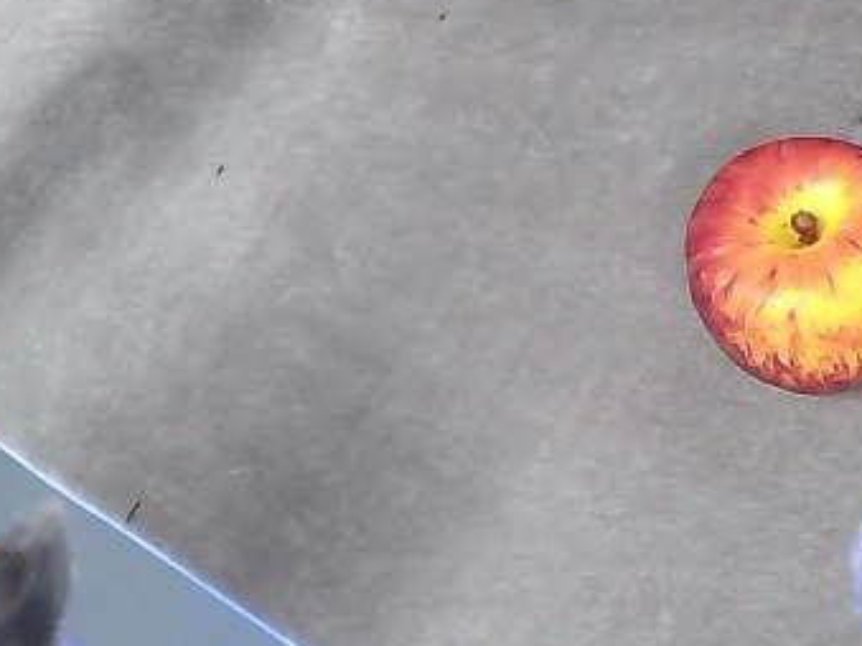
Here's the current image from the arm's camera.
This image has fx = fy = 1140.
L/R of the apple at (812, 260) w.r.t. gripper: Right.
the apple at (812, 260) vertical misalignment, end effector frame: Down: 2.6 cm.
